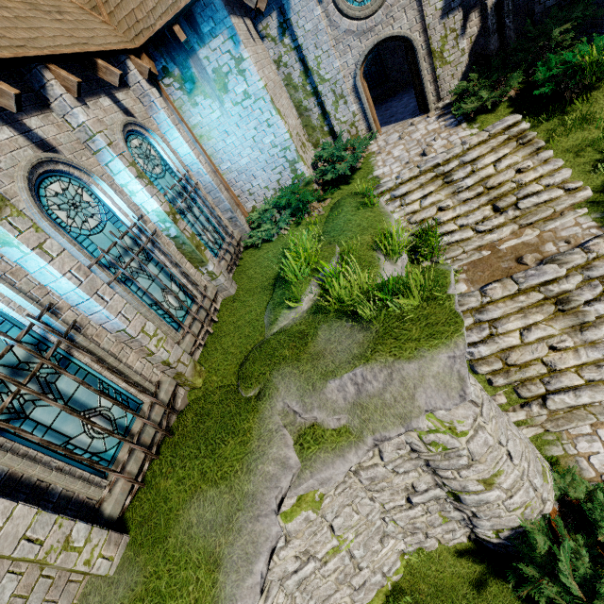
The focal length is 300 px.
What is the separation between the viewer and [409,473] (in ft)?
15.6

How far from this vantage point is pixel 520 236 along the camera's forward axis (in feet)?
25.9

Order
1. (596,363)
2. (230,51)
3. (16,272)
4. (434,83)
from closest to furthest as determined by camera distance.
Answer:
(16,272) < (596,363) < (230,51) < (434,83)

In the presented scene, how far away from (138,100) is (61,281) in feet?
20.6

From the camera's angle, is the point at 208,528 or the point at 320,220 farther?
the point at 320,220

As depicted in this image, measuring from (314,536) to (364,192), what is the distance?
8973mm

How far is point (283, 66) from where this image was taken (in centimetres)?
1082

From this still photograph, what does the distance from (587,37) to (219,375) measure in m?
13.4

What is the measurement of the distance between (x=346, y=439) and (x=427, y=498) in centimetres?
193

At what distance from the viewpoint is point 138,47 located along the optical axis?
7.92 meters

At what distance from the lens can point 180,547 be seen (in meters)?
3.81

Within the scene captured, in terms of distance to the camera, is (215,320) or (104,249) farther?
(215,320)

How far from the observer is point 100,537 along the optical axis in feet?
12.9

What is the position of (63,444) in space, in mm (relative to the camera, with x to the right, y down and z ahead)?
(-3415, 2036, 4328)

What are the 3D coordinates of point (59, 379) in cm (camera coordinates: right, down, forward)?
(-364, 117, 454)

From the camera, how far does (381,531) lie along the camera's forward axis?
17.5 feet

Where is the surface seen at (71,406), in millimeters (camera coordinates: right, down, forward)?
(-3486, 1575, 4562)

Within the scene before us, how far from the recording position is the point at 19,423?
3973 millimetres

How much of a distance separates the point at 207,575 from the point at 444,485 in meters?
3.60

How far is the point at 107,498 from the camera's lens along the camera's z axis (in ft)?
14.6

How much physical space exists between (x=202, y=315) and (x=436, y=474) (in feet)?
19.1

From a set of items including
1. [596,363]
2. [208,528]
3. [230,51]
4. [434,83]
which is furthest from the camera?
[434,83]

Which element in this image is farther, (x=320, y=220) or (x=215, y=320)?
(x=320, y=220)
